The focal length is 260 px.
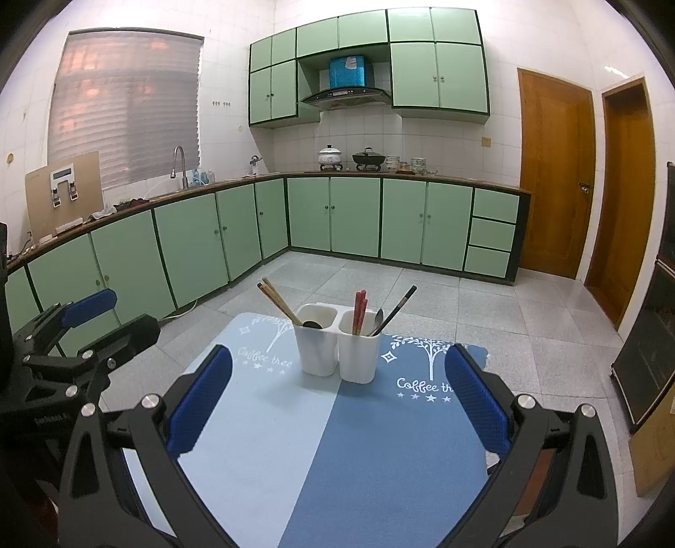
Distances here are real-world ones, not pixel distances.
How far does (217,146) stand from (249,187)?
73.1cm

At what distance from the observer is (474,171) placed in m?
2.04

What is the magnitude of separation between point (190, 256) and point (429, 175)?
6.207 ft

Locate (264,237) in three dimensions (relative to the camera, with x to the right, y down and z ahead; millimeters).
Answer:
(-662, -338, 2224)

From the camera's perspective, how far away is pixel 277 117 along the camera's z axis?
218.0cm

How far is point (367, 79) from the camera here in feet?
6.29

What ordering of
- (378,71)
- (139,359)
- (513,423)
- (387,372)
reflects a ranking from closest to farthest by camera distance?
(513,423) < (387,372) < (139,359) < (378,71)

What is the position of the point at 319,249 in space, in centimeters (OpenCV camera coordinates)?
(-18.4, -25.3, 248.7)

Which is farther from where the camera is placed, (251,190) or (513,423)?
(251,190)

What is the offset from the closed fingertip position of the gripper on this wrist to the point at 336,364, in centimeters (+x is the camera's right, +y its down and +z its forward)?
(-0.5, 13.2, 34.3)

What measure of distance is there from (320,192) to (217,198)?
0.94m

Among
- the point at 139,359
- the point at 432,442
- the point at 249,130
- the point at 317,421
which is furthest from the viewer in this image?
the point at 249,130

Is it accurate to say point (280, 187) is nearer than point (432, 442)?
No

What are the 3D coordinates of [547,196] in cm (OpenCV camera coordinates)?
(199.4, -76.2, 178.2)

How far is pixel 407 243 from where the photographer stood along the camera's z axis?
209.0 cm

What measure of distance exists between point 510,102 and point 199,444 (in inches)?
114.54

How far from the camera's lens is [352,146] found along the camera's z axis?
244.3 cm

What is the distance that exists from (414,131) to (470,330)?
1.87 metres

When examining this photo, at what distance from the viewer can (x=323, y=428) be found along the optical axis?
36.4cm

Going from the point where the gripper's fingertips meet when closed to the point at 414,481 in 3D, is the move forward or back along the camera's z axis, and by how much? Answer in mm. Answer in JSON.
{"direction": "forward", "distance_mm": 136}

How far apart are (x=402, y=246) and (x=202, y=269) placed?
158.1 cm

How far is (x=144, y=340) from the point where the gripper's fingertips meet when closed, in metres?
0.11

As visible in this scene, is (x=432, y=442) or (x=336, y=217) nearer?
(x=432, y=442)

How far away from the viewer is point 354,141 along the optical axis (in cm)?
241.3

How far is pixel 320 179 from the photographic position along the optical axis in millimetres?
2181

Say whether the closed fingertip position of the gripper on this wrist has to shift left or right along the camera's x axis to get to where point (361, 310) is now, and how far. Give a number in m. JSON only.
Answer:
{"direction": "right", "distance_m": 0.029}

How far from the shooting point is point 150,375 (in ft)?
3.33
